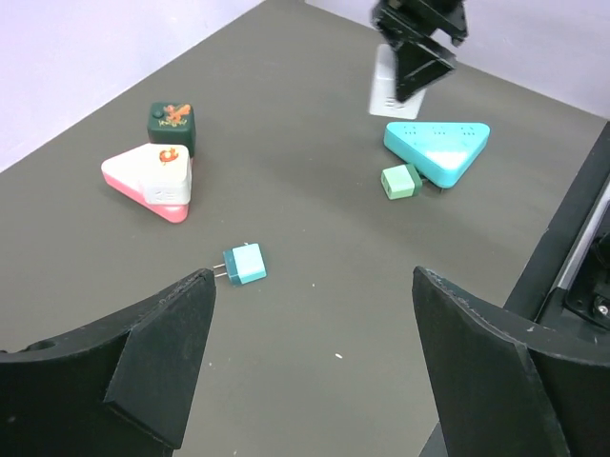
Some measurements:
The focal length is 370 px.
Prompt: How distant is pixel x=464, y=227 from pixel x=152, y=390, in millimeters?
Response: I get 472 millimeters.

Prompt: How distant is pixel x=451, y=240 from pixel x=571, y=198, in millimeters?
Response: I get 192 millimeters.

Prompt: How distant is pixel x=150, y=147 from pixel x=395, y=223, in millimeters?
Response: I get 331 millimeters.

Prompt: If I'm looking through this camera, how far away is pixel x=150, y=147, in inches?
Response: 18.3 inches from the camera.

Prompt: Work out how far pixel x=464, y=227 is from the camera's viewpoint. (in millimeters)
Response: Roughly 494 millimeters from the viewpoint.

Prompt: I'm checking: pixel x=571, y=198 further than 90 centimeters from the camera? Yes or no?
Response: no

